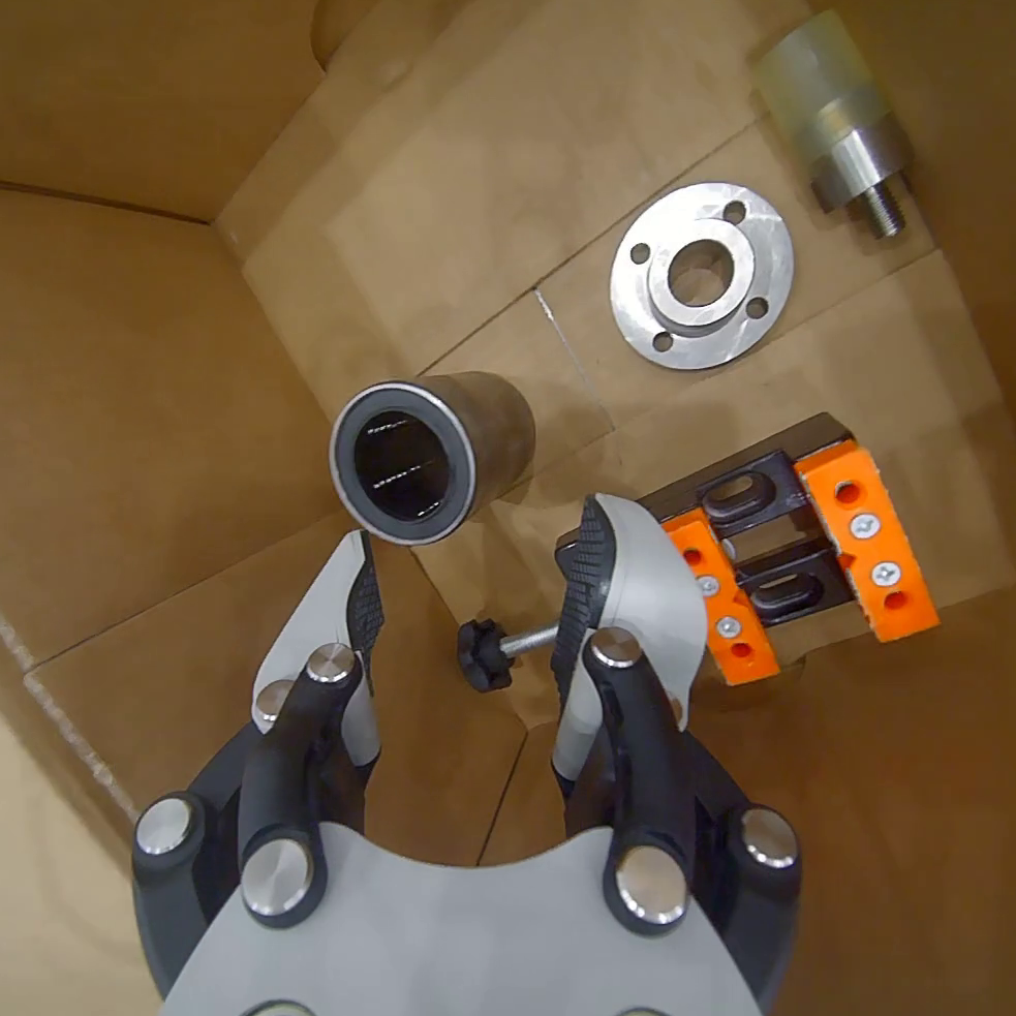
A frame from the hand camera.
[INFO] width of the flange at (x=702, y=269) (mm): 60
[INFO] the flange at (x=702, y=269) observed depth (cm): 17.5
